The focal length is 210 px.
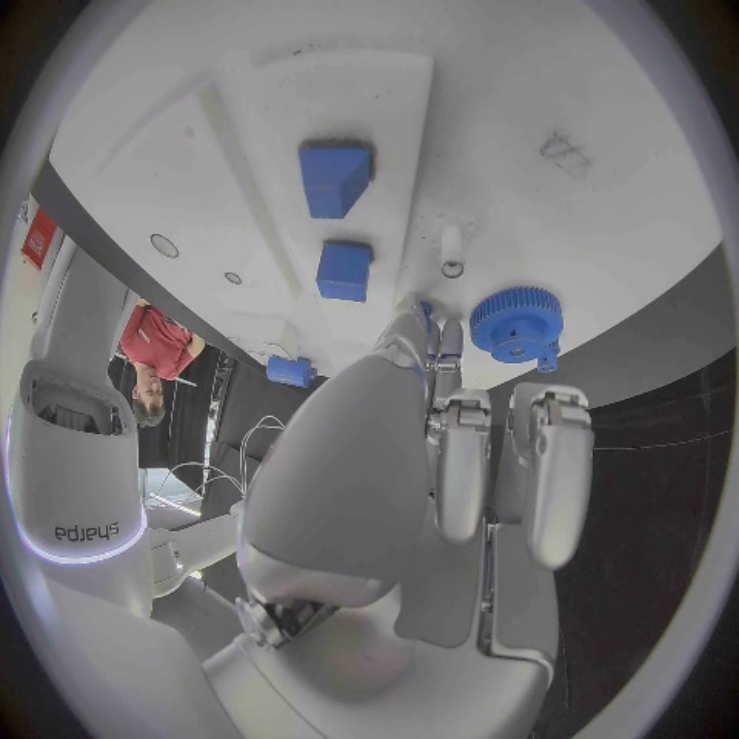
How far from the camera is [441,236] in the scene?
83 millimetres

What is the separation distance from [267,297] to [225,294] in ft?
0.13

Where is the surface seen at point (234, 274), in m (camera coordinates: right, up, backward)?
(-0.091, 0.051, -0.116)

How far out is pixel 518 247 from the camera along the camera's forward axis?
0.08 meters

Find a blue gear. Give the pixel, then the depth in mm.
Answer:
[518, 322], 103 mm

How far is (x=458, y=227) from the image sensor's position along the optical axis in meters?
0.08

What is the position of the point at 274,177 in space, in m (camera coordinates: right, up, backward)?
(-0.040, 0.063, -0.066)

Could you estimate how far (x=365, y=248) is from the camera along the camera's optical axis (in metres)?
0.09

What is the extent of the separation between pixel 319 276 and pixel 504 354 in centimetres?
11.7

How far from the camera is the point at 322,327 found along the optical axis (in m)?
0.19

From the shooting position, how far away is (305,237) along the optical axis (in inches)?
3.40

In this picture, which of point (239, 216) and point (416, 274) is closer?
point (239, 216)

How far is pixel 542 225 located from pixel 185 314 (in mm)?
357

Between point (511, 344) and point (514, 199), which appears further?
point (511, 344)

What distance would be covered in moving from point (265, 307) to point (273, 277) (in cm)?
5.2

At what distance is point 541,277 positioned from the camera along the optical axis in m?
0.09

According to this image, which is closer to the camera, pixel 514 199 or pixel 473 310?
pixel 514 199

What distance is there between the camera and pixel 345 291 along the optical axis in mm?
89
